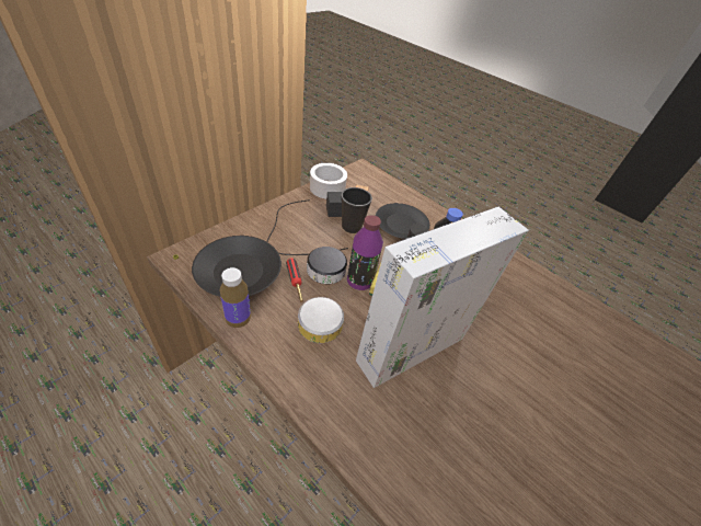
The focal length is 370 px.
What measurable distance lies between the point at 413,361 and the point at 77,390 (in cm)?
143.9

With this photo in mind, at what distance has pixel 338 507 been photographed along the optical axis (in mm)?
1279

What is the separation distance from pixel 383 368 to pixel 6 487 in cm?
142.5

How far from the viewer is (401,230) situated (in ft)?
3.05

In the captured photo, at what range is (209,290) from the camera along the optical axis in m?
0.71

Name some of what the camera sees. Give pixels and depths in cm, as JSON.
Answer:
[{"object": "box", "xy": [434, 290], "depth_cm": 49.3}, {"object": "bottle", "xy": [365, 254], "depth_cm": 71.0}, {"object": "block", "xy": [334, 204], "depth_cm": 91.2}]

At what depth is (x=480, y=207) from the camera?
8.628 ft

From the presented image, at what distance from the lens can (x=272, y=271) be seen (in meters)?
0.77

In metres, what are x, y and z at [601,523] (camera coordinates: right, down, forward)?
(0.360, 0.372, 0.537)

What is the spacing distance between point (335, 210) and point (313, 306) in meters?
0.31

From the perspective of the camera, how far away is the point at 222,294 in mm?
627

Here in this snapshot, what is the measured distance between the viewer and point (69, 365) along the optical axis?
1.50m

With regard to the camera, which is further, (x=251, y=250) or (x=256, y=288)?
(x=251, y=250)

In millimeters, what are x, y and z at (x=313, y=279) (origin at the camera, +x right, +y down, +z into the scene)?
(-77, 35, 782)

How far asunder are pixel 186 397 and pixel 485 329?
1231 mm

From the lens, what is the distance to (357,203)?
906 mm

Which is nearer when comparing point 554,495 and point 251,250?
point 554,495

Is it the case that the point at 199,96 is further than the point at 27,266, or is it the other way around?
the point at 27,266
